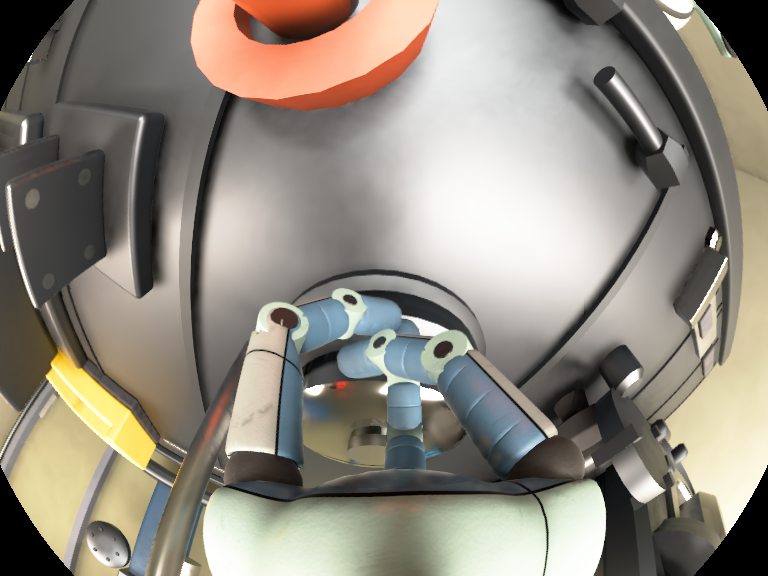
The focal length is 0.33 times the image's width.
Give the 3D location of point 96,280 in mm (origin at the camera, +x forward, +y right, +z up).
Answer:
(219, -462, 12)

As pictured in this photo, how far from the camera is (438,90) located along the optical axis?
0.435 ft

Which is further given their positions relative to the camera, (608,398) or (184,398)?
(184,398)

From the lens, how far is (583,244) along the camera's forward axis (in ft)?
0.60

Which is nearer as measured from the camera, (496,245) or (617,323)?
(496,245)

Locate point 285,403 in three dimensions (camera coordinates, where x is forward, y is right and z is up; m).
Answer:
(0.056, -0.024, -0.029)

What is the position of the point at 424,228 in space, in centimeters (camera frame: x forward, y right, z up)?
(18.5, 3.0, 4.4)

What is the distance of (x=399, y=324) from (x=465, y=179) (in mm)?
117

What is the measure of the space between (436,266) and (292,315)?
14.2cm

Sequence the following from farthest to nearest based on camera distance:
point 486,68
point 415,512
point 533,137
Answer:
point 533,137, point 486,68, point 415,512

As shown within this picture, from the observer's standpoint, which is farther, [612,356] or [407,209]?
[612,356]

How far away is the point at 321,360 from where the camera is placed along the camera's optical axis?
0.17 meters

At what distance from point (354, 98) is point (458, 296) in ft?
0.57

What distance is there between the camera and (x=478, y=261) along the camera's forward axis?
197mm

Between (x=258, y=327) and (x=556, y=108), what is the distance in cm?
23.3

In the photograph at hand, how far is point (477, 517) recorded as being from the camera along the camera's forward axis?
19mm

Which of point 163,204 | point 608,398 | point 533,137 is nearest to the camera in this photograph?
point 533,137

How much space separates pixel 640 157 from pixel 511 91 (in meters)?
0.14

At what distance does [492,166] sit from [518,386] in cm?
25.3

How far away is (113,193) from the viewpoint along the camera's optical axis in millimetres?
129

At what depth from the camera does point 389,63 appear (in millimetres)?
95

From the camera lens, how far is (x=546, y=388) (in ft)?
0.94

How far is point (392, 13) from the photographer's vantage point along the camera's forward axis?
7.3 cm
